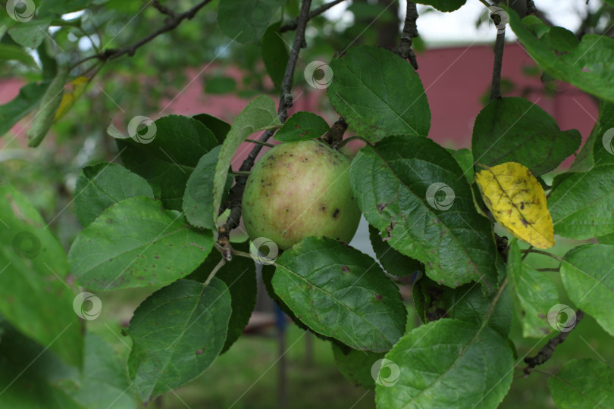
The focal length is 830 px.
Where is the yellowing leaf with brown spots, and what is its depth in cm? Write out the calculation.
Position in the image: (518, 203)
Edge pixels: (490, 167), (551, 246)
Size in pixels = sqrt((551 - 490)^2 + (246 - 167)^2) = 100 px
Physical size: about 4.7 cm
Distance from the camera = focal length * physical size / size in pixels = 830 * 4.7 / 100 = 39.0 cm
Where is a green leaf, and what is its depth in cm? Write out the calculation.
Position in the image: (424, 209)
Edge pixels: (368, 145), (493, 288)
Size in pixels = sqrt((493 - 368)^2 + (288 - 145)^2) = 190 px
Physical size: about 9.3 cm
Distance from the camera = focal length * physical size / size in pixels = 830 * 9.3 / 190 = 40.6 cm
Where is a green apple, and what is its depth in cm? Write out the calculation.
Position in the image: (300, 195)
Edge pixels: (242, 203), (350, 188)
Size in pixels = sqrt((350 - 242)^2 + (203 - 188)^2) = 109 px
Physical size: about 5.8 cm
Distance from the camera = focal length * physical size / size in pixels = 830 * 5.8 / 109 = 44.2 cm
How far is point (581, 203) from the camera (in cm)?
41.5
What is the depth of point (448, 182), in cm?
40.6
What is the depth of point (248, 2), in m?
0.562
